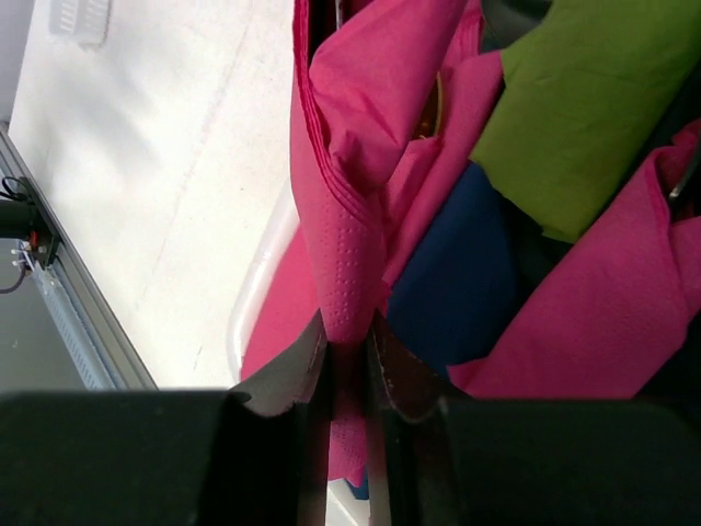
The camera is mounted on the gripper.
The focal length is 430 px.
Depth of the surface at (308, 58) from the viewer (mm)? around 91 millimetres
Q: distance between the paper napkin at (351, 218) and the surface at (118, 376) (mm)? around 547 millimetres
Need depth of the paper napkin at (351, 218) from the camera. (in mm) around 99 millimetres
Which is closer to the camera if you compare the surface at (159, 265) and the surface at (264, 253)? the surface at (264, 253)
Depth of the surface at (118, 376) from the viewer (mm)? around 536 millimetres
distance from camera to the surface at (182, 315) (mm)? around 461 millimetres
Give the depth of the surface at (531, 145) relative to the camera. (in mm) around 147 millimetres
